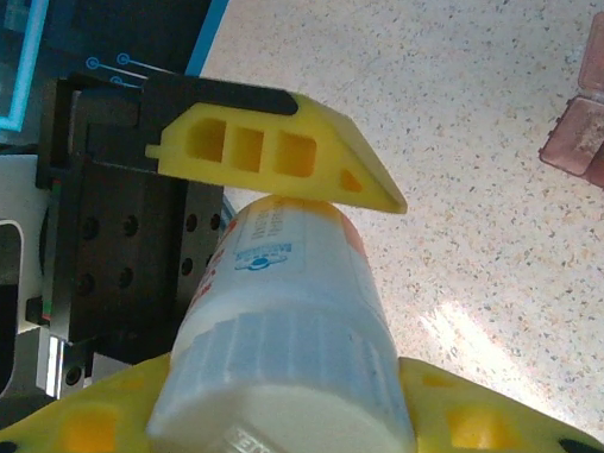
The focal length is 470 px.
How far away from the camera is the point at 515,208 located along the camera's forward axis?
0.290 m

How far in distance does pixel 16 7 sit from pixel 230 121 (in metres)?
0.612

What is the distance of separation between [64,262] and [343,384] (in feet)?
0.308

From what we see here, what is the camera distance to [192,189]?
161 millimetres

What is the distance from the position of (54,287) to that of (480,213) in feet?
0.851

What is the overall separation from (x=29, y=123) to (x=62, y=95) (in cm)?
62.9

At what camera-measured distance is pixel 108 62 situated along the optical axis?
654mm

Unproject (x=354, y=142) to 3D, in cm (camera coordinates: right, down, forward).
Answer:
(1.3, -2.2, 12.0)

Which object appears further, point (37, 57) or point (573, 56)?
point (37, 57)

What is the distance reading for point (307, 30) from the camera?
46.9cm

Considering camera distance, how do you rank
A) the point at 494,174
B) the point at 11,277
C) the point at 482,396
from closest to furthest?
the point at 482,396
the point at 11,277
the point at 494,174

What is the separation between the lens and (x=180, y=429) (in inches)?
2.57

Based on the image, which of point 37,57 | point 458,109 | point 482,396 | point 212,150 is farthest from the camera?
point 37,57

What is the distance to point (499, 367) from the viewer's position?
0.288 meters

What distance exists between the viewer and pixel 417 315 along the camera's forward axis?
1.102 feet

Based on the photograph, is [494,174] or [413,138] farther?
[413,138]

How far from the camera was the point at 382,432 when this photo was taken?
0.066 m

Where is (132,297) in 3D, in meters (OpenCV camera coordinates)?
(-0.054, 0.023, 0.146)

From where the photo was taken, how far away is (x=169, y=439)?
0.216 feet

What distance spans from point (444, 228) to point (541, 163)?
7.5cm

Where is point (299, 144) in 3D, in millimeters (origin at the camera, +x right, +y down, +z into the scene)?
(-1, -21, 119)

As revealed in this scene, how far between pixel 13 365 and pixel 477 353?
0.268 metres

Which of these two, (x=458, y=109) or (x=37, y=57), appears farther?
(x=37, y=57)
